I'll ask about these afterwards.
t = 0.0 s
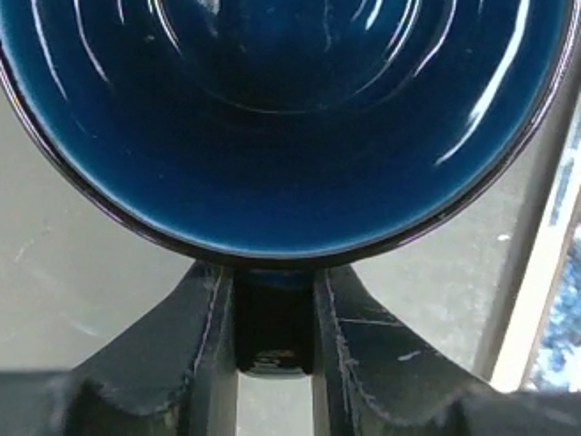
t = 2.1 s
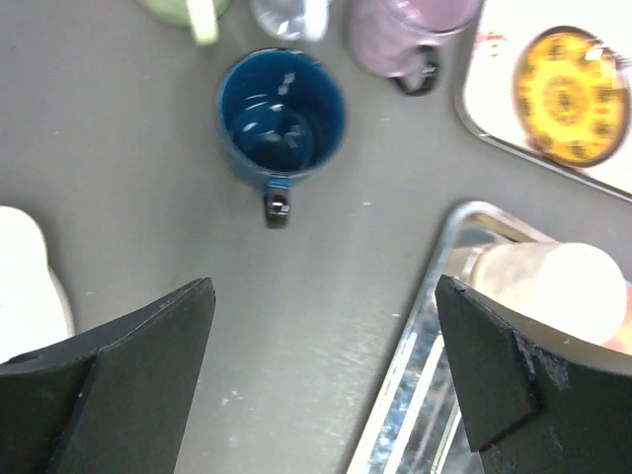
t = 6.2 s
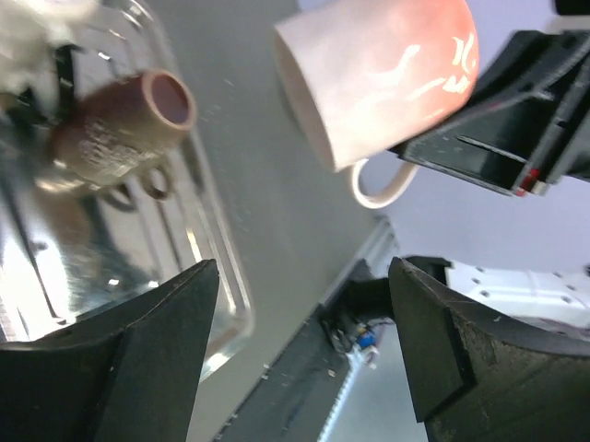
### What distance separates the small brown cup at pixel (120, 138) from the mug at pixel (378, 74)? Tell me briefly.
Around 168 millimeters.

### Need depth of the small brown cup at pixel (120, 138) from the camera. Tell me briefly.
About 234 millimeters.

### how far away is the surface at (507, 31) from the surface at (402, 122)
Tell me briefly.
Looks like 575 millimeters.

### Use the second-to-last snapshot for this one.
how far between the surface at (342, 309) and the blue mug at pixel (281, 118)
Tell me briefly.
177 millimeters

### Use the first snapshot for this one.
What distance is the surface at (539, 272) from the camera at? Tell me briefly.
Roughly 303 millimeters.

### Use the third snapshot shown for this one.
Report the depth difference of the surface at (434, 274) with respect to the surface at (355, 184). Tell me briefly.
Estimated 246 millimeters.

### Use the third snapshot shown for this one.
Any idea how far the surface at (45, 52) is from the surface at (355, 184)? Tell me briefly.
About 191 millimeters apart.

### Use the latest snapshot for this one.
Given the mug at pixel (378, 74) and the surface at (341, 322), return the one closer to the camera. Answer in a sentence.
The mug at pixel (378, 74) sits closer.

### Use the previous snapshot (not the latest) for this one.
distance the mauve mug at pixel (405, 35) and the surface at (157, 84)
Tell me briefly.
Roughly 207 millimeters in a straight line.

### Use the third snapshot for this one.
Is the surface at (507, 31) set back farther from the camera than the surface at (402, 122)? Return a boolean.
True

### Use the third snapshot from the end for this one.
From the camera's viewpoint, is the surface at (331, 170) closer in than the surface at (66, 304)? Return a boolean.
True

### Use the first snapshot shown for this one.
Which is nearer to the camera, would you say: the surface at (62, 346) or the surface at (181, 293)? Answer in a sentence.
The surface at (181, 293) sits closer.

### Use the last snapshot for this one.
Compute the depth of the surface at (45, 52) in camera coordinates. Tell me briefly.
193 millimeters from the camera.

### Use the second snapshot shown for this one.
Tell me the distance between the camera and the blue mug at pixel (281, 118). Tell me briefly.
338 millimeters from the camera.

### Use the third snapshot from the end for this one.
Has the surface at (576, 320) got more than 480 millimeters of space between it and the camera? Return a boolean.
False

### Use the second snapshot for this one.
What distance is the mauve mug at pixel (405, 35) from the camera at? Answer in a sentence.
I'd say 300 millimeters.

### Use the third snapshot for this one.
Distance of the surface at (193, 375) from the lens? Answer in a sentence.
Its depth is about 117 millimeters.

